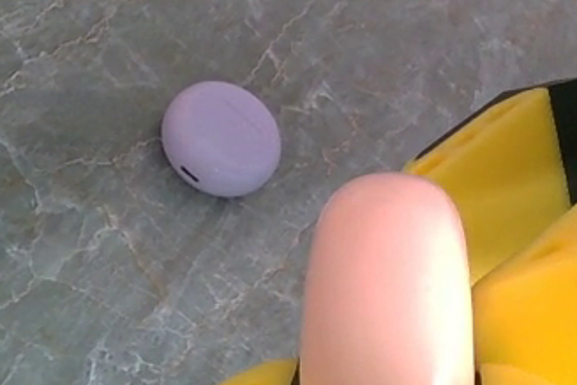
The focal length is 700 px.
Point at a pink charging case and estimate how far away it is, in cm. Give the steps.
Position in the image: (387, 306)
Edge pixels: (300, 365), (473, 365)
Apparent size = 473 − 300 = 173 px
Actual size ≈ 1.9 cm
Depth = focal length × actual size / apparent size = 700 × 1.9 / 173 = 7.7 cm
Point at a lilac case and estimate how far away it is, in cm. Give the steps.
Position in the image: (221, 138)
Edge pixels: (176, 95), (263, 182)
Apparent size = √((263 − 176)² + (182 − 95)²) = 123 px
Actual size ≈ 4.8 cm
Depth = focal length × actual size / apparent size = 700 × 4.8 / 123 = 27.3 cm
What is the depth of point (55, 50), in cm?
26.9
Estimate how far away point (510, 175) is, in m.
0.168
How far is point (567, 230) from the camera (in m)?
0.097
